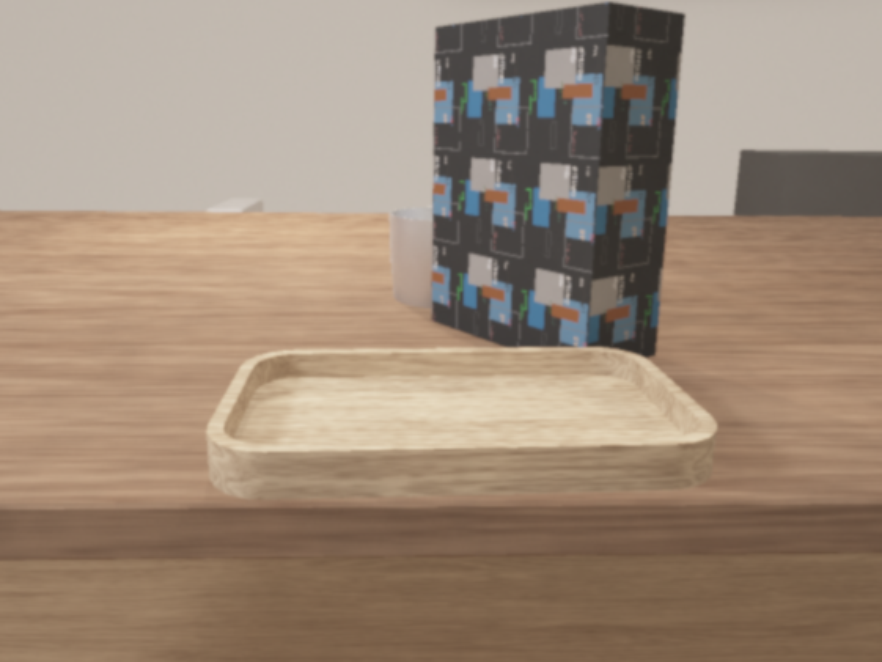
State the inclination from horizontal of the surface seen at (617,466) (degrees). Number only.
90

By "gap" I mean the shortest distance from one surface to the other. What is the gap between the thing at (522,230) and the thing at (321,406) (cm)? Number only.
1.0

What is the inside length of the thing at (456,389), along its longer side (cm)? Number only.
24.8

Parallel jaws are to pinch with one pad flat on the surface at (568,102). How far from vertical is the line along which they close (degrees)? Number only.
90

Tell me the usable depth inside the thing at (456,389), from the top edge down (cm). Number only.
1.7

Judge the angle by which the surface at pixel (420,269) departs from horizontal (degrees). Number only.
87

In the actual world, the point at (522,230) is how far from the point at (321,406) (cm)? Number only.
21.2

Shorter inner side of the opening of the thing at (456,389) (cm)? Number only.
14.3

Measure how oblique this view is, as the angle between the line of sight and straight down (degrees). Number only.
74

